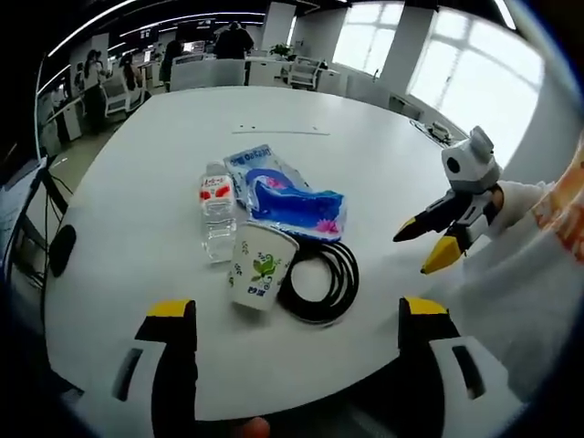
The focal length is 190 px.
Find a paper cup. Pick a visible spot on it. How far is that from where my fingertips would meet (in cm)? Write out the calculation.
Where the fingertips would meet: pixel (293, 291), depth: about 12.4 cm
Paper cup: pixel (265, 251), depth: about 18.5 cm
Forward = object depth - fingertip depth = 18.5 - 12.4 = 6.1 cm
Right of the fingertips: about -2.9 cm
Down from the fingertips: about -1.7 cm
Total distance = sqrt(forward^2 + right^2 + down^2) = sqrt(6.1^2 + (-2.9)^2 + (-1.7)^2) = 7.0 cm
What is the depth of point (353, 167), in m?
0.457
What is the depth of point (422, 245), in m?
0.333
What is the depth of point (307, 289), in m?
0.238
